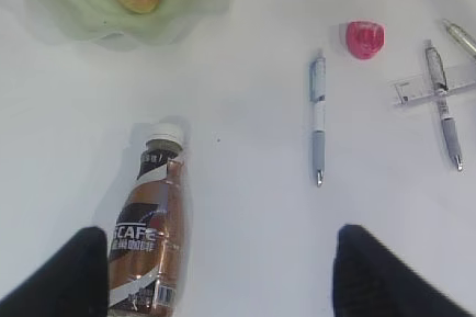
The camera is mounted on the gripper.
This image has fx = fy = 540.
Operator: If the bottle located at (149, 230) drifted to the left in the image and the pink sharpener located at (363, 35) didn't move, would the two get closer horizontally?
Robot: no
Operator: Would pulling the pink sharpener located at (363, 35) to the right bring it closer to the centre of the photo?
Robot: no
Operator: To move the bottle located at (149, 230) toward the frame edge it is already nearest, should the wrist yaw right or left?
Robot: right
